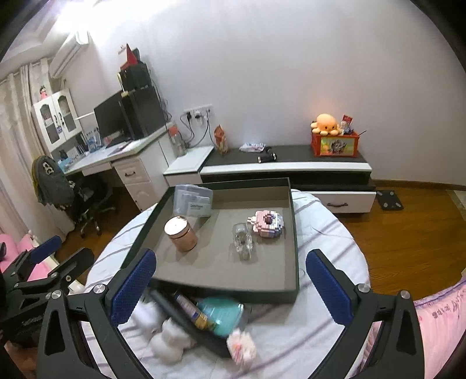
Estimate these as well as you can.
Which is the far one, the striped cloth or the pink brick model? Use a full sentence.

Of the striped cloth and the pink brick model, the more distant from the viewpoint is the pink brick model.

